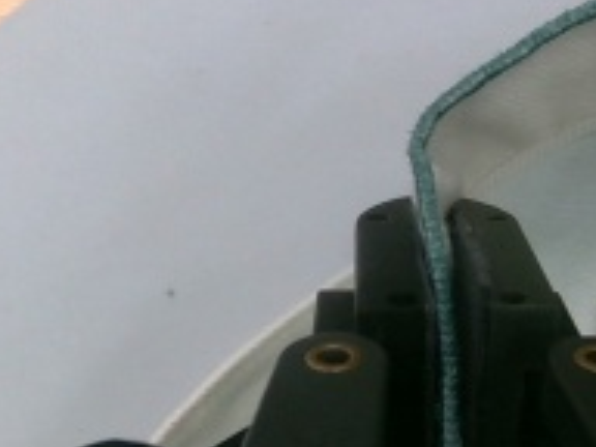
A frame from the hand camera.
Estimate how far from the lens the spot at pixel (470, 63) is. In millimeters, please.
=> 228 mm
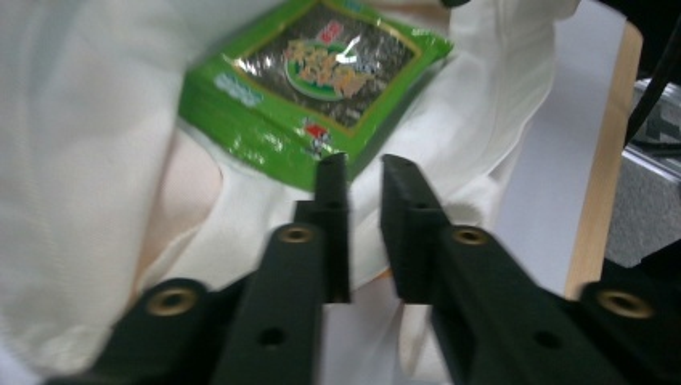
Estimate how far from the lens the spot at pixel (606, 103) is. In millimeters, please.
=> 285 mm
